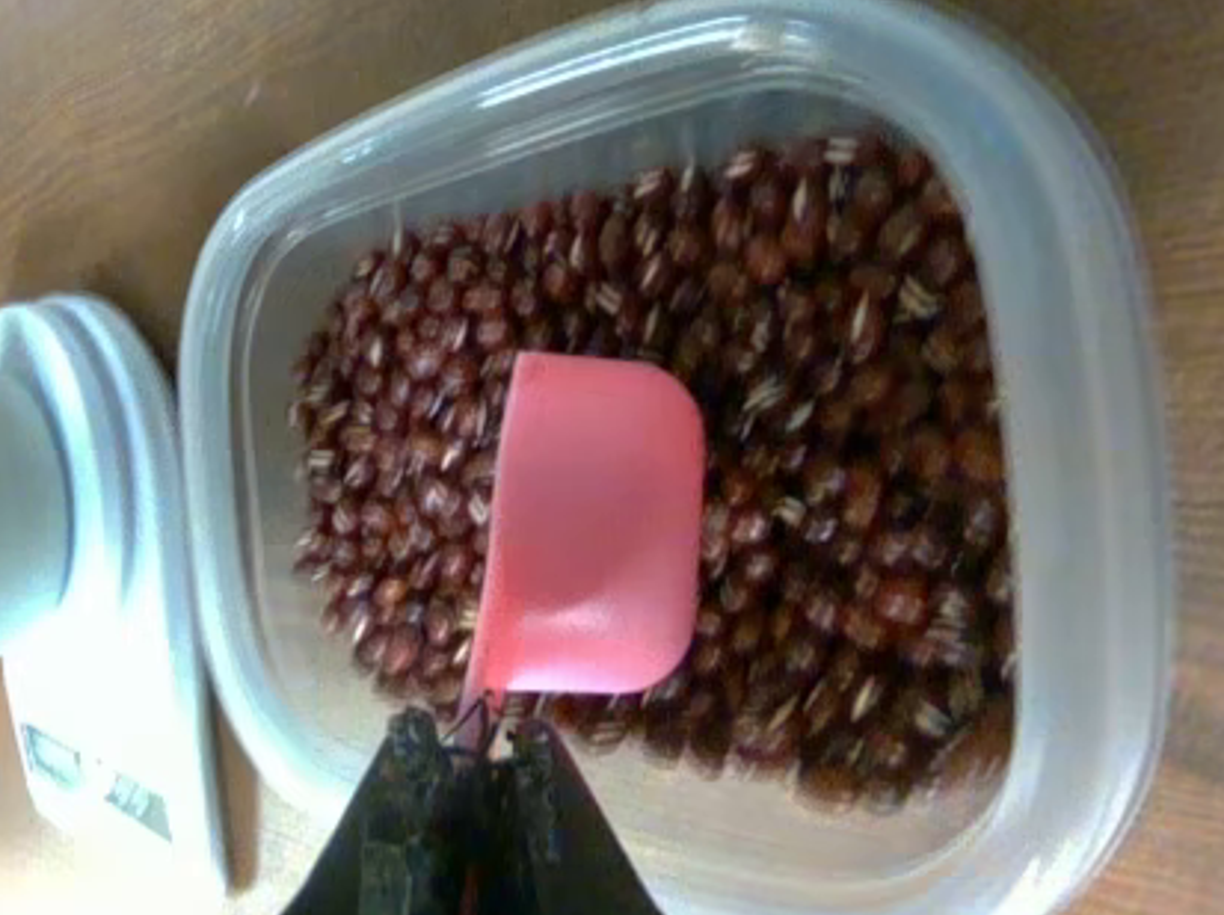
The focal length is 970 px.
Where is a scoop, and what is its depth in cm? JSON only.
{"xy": [591, 587], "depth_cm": 10.8}
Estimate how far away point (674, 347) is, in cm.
14.9
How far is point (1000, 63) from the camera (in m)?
0.09
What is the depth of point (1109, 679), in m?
0.08
